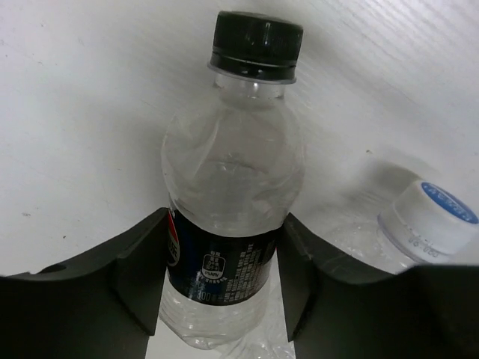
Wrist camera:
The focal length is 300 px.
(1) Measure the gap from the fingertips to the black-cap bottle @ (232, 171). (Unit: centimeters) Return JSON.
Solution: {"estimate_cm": 4.7}
